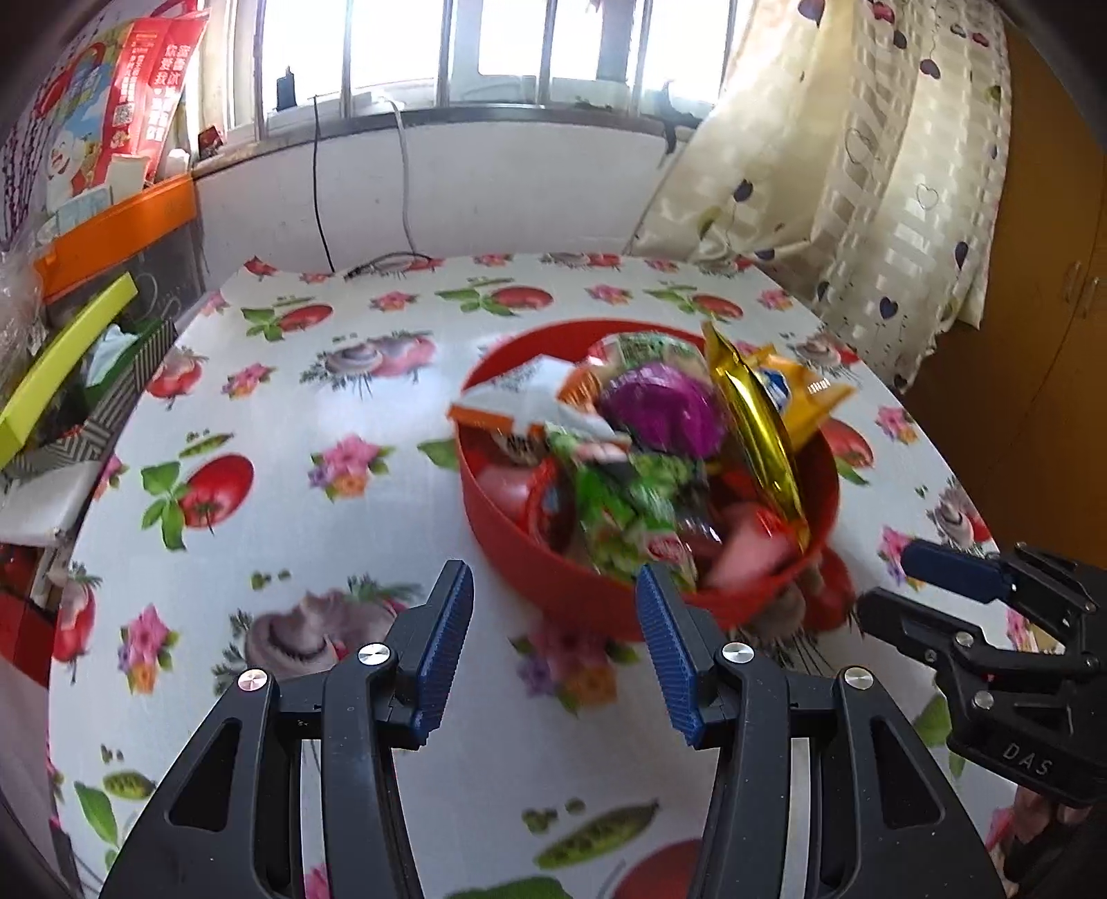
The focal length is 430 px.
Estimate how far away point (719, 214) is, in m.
0.529
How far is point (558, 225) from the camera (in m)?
0.576
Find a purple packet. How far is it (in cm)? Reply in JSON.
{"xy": [670, 410], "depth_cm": 19.9}
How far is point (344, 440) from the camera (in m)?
0.265
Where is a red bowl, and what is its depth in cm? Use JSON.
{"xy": [574, 594], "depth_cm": 16.5}
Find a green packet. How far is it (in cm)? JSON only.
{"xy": [624, 491], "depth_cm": 15.9}
